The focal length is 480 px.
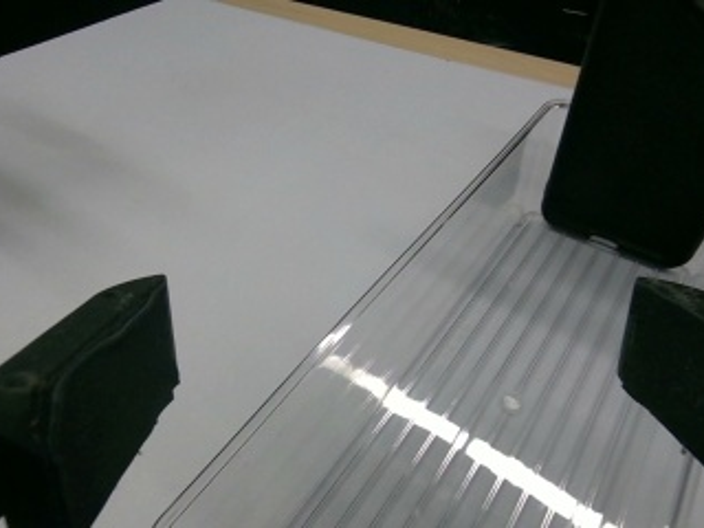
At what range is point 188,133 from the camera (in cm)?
38.0

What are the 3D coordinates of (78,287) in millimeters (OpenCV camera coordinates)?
(-154, 13, 269)

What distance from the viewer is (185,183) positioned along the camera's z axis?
1.090ft

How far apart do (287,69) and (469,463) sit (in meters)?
0.388

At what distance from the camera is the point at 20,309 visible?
0.260 m

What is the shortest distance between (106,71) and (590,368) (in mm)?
494

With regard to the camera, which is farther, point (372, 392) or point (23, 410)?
point (372, 392)

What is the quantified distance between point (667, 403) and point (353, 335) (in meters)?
0.164

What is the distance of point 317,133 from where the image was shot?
1.207ft

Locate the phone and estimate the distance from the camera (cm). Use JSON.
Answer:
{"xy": [672, 122], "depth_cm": 21.1}

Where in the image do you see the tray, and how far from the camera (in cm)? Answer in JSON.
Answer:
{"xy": [460, 421], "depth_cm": 20.0}

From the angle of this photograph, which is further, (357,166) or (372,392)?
(357,166)

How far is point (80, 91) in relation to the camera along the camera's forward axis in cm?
44.2

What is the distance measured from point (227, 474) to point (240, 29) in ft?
1.598

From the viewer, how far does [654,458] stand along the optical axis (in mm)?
185

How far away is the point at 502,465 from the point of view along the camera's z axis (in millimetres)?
186

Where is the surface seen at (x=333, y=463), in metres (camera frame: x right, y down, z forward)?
(-0.007, 0.080, 0.192)

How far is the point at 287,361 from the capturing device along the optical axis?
0.228 m

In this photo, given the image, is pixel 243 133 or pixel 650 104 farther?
pixel 243 133
